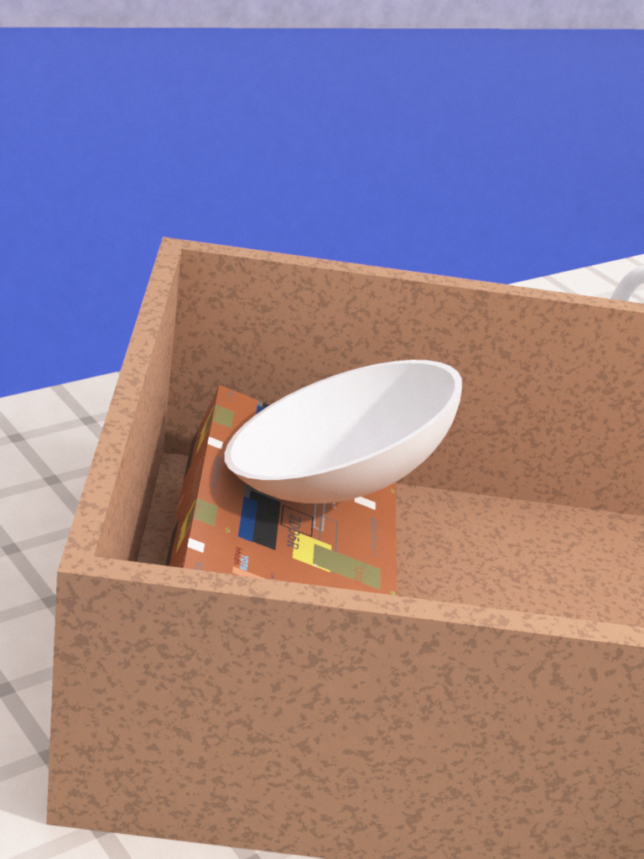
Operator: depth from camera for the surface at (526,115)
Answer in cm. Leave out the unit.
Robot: 355
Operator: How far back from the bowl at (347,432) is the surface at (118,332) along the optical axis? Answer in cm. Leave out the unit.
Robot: 170
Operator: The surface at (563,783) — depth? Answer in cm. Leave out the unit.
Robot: 50
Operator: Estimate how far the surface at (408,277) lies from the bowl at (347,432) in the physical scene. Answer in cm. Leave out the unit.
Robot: 8
